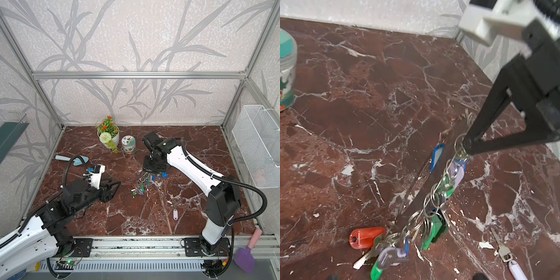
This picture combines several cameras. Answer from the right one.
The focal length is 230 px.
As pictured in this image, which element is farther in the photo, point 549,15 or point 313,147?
point 313,147

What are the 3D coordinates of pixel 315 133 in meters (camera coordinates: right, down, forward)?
(-0.163, -0.008, 0.356)

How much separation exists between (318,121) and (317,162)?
0.075 metres

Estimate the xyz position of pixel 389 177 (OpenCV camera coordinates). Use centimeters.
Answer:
(-5.0, 5.7, 36.8)

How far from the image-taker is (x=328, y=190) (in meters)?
0.309

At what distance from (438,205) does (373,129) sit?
221mm

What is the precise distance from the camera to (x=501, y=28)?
0.705 feet

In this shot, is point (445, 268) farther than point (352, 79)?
No

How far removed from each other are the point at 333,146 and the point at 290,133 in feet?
0.205

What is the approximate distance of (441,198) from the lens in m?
0.236

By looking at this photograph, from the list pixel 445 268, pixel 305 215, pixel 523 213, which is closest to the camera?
pixel 305 215

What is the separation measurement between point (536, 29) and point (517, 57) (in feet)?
0.106

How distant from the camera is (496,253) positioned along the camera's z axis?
0.371 metres

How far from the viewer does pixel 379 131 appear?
0.420m

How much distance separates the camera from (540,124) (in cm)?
18.0

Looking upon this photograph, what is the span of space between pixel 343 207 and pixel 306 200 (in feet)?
0.159

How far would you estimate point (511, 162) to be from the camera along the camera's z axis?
54.6cm

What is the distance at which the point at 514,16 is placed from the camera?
20.2cm

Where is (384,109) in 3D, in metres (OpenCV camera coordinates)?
(-0.072, -0.055, 0.460)

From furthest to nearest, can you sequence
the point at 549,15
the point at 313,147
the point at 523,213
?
the point at 523,213 > the point at 313,147 > the point at 549,15

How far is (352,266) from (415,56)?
52.1cm

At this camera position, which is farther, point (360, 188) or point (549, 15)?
point (360, 188)

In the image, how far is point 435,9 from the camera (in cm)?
76.7
